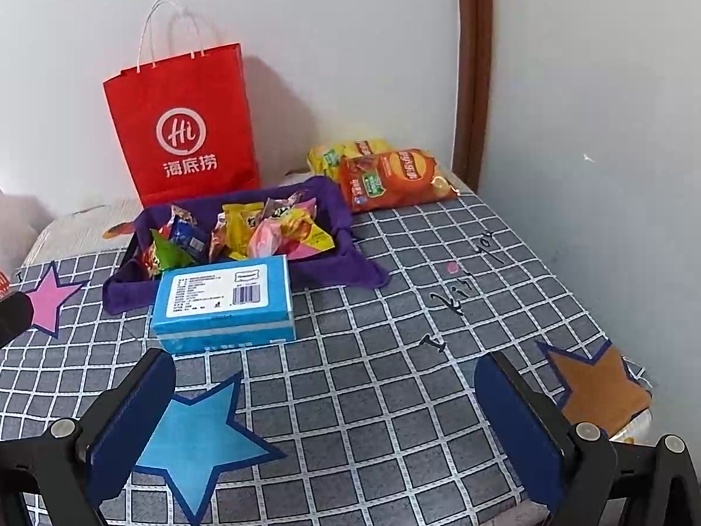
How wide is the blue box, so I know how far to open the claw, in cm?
Around 9.9 cm.
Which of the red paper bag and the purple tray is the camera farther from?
The red paper bag.
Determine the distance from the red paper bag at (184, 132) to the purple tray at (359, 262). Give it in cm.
Around 35.1 cm.
